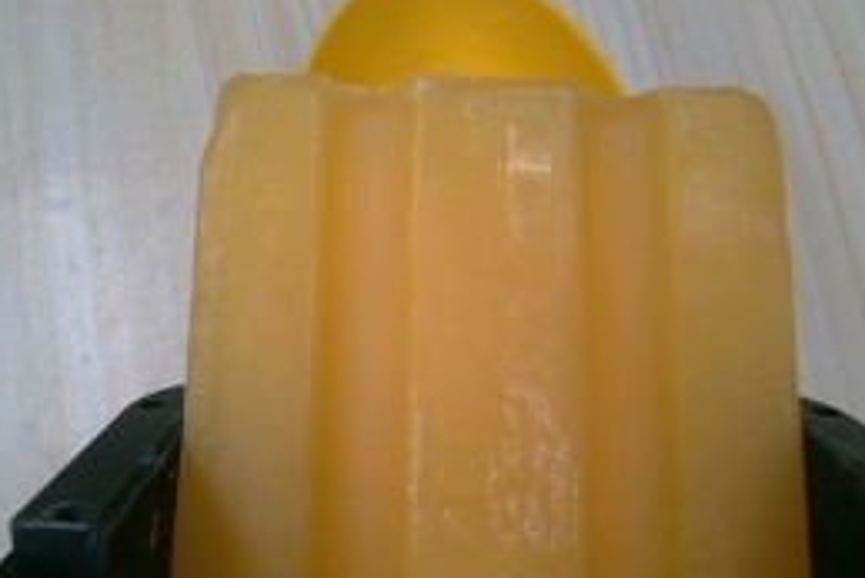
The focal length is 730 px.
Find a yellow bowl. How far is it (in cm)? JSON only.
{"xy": [462, 28], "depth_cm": 15.5}
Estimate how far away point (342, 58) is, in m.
0.151
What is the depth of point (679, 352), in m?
0.078
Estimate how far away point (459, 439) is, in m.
0.075
